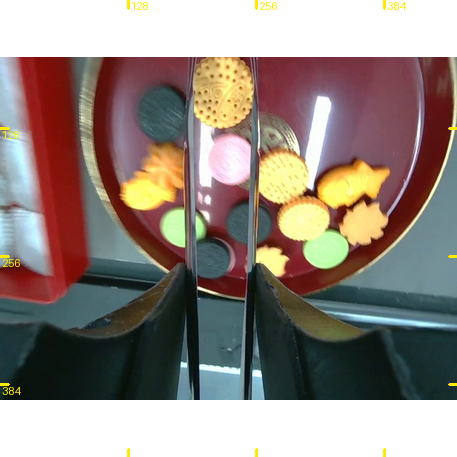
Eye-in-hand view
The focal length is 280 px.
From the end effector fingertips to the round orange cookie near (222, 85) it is 4.8 in.
